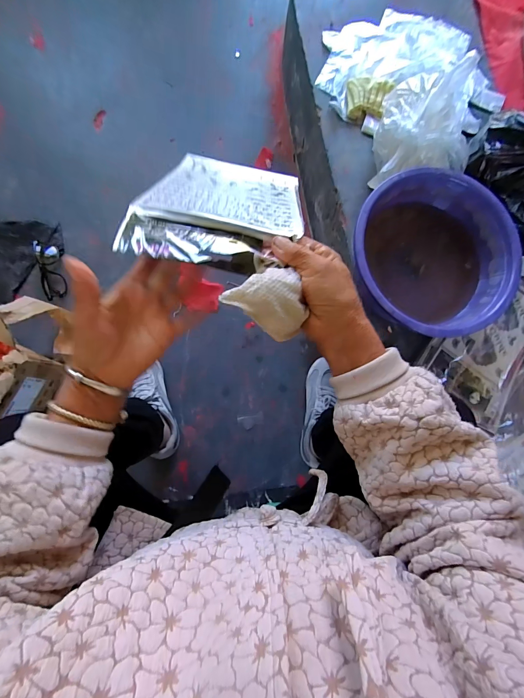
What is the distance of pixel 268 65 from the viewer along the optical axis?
86.6 centimetres

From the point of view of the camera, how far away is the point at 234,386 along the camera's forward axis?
0.746 m

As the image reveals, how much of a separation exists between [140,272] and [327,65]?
0.698 metres

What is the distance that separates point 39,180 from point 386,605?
102.2cm

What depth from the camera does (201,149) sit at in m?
0.815

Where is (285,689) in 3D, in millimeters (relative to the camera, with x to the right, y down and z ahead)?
(10, 137, 127)

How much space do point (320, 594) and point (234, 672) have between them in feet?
0.217

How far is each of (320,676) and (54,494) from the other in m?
0.208

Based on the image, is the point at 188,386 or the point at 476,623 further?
the point at 188,386

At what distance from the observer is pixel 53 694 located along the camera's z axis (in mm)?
141

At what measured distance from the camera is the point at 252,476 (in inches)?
28.27

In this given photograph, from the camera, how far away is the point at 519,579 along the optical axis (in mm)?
205

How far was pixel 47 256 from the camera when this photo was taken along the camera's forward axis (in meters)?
0.745

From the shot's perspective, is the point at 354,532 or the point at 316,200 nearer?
the point at 354,532

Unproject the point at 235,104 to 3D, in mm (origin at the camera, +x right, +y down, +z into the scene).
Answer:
(-71, -647, 839)

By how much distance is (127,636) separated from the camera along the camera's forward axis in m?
0.172

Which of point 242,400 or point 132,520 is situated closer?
point 132,520

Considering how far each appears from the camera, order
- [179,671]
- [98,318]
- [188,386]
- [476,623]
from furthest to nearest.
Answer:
[188,386] → [98,318] → [476,623] → [179,671]

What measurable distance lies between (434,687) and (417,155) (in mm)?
675

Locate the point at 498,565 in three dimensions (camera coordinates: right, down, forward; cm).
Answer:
(15.6, 14.3, 21.0)

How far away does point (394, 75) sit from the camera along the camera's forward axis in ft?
2.165

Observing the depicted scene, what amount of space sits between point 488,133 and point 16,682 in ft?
2.838

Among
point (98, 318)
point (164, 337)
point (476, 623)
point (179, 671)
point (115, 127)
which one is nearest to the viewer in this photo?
point (179, 671)
